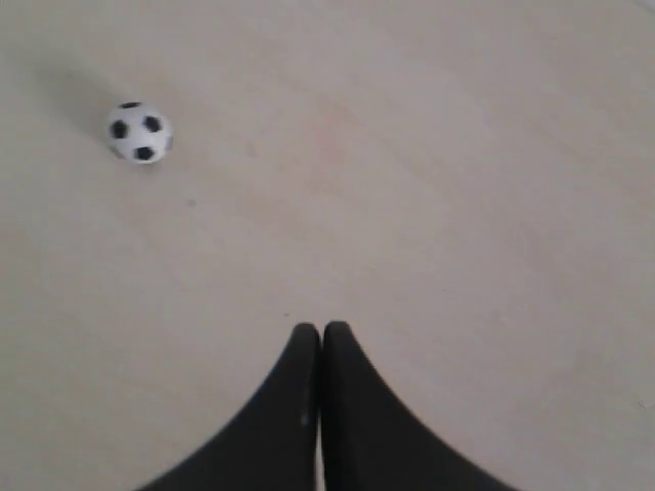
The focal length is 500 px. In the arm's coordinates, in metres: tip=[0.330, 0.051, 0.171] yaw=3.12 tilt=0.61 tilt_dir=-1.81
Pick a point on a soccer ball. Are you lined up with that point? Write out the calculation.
Soccer ball: at (139, 132)
Where the gripper would land, going straight down: (271, 351)
Gap right in the image ≈ -0.080 m
Gap up in the image ≈ 0.117 m
Image right, in the arm's axes = (cos(yaw), sin(yaw)) = (cos(3.12), sin(3.12)) = (-1.000, 0.022)
Image up, in the arm's axes = (-sin(yaw), cos(yaw)) = (-0.022, -1.000)
Move = gap right * image right + gap up * image up = -0.080 * (-1.000, 0.022) + 0.117 * (-0.022, -1.000) = (0.077, -0.119) m
Target = tip + move = (0.330, 0.051) + (0.077, -0.119) = (0.407, -0.068) m
Length of the move = sqrt(0.077^2 + (-0.119)^2) = 0.142 m
Lined up (within 0.02 m)? 0.142 >= 0.02, so no
